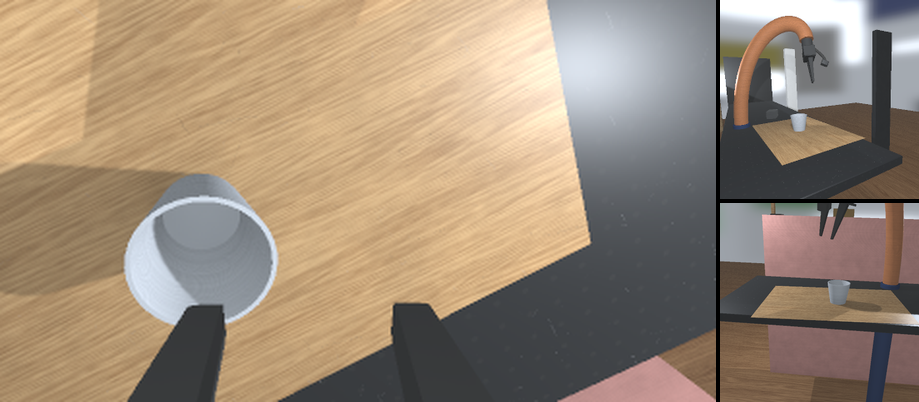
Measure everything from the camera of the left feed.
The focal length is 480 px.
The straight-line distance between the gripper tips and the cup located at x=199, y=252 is 258 millimeters.
